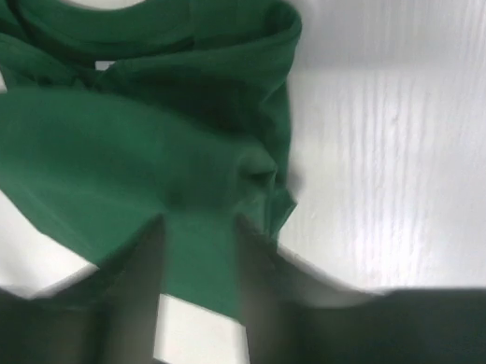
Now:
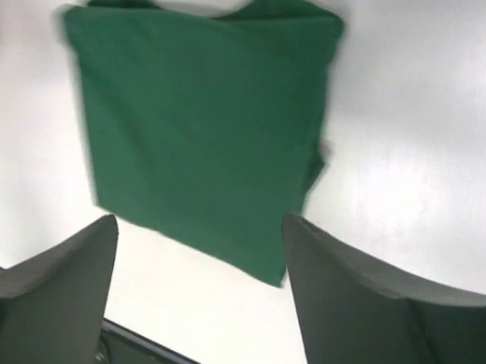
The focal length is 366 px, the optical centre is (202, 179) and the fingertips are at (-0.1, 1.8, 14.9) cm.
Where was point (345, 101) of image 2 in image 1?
[317, 124]
